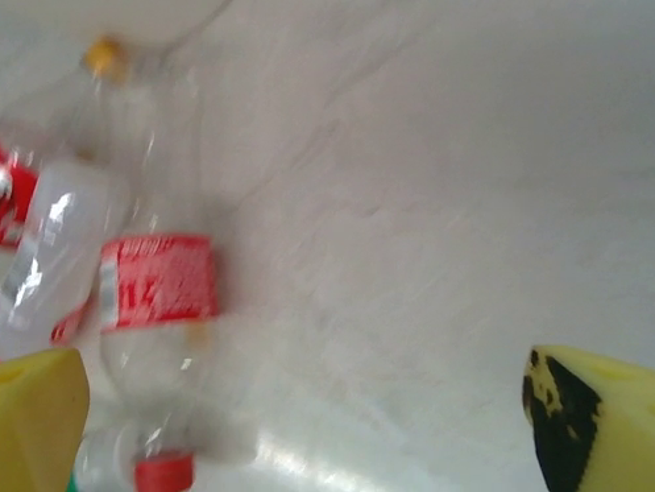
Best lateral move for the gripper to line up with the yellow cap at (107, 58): left.
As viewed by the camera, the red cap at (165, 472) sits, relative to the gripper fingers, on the left.
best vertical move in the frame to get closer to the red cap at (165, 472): down
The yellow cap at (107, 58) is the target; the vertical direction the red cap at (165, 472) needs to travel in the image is up.
